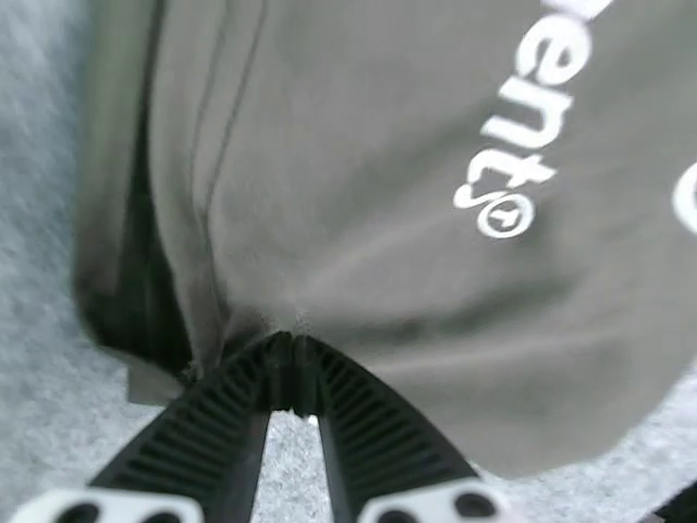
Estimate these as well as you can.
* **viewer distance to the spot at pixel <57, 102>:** 5.5 inches
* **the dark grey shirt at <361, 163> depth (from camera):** 5.1 inches
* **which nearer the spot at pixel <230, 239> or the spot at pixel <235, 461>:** the spot at pixel <235, 461>
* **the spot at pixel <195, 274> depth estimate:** 5.3 inches
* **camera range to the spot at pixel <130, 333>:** 5.6 inches
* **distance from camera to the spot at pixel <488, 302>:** 5.8 inches
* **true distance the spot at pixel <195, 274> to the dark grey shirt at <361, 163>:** 2.1 inches
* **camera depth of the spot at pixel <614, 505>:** 7.6 inches
